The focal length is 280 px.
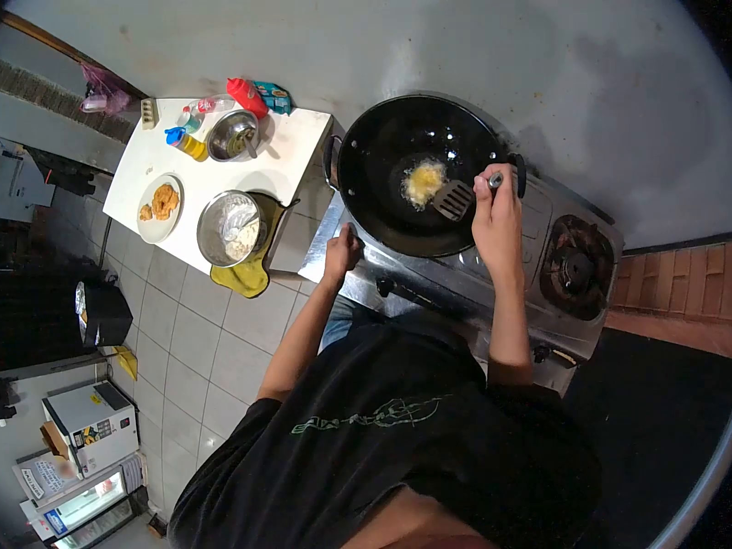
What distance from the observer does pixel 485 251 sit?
0.319 metres

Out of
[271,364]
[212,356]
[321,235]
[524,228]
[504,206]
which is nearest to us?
[504,206]

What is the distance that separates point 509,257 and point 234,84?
2.655ft

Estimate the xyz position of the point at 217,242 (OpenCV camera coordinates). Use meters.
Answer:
(-0.443, -0.098, 0.757)

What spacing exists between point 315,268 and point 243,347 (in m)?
1.181

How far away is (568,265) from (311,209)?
129.9 cm

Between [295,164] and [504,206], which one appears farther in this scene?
[295,164]

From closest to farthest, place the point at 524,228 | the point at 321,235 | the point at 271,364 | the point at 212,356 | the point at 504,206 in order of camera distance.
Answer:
the point at 504,206 < the point at 271,364 < the point at 524,228 < the point at 321,235 < the point at 212,356

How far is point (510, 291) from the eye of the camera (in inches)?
12.75

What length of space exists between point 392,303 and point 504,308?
37.8cm

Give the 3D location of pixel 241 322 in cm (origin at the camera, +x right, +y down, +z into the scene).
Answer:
(-74.8, 29.2, 157.3)

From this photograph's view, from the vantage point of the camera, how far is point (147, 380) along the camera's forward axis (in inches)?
67.86

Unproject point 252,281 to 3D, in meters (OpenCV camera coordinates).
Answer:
(-0.326, 0.020, 0.767)

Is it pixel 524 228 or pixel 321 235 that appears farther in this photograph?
pixel 321 235

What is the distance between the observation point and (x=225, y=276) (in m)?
0.771

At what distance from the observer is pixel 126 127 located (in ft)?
4.477

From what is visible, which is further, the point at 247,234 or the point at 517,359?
the point at 247,234

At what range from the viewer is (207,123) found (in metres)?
0.823

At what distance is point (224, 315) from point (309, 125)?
51.48 inches

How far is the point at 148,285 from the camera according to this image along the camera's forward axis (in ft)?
5.729

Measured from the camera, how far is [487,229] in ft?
1.006

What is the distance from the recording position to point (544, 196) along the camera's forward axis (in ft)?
1.790

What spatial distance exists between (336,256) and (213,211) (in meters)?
0.460
